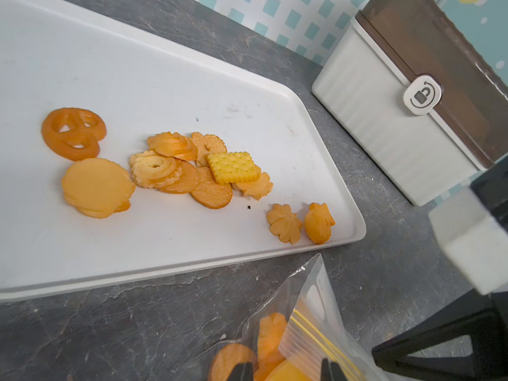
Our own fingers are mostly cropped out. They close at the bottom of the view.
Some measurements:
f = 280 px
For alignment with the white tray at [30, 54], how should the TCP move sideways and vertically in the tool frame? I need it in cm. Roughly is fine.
left by 20 and up by 10
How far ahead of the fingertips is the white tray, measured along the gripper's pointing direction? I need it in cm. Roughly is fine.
19
